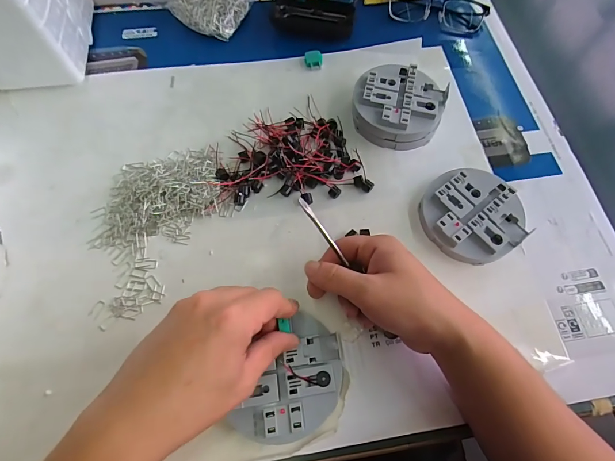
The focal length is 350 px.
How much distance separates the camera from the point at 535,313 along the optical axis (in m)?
0.318

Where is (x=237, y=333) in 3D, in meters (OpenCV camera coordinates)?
(-0.042, 0.063, 0.220)

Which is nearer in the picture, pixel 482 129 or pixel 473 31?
pixel 482 129

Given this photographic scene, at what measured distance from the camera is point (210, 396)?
0.703ft

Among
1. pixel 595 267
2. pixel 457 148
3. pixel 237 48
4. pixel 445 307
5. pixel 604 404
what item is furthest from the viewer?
pixel 237 48

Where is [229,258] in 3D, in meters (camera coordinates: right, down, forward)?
(-0.076, 0.028, 0.356)

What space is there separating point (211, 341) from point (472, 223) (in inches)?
10.33

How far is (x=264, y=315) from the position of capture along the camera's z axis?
0.239 meters

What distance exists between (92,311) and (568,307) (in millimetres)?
445

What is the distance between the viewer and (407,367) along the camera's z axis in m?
0.304

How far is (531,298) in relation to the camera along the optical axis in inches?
12.75

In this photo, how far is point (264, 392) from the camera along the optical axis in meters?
0.285

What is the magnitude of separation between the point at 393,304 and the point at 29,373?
0.311 meters

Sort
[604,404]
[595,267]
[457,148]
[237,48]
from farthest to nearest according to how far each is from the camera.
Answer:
[237,48] > [457,148] > [595,267] > [604,404]

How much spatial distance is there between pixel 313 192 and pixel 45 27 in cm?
32.9

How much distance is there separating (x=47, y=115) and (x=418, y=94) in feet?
1.430

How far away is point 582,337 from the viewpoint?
30.6cm

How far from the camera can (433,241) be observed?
1.142 ft

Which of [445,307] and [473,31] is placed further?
[473,31]

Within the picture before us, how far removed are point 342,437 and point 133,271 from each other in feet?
0.801

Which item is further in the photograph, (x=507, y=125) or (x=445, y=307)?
(x=507, y=125)

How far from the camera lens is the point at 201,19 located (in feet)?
1.556

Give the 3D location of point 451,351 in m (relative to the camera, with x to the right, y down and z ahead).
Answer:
(0.105, 0.088, 0.248)
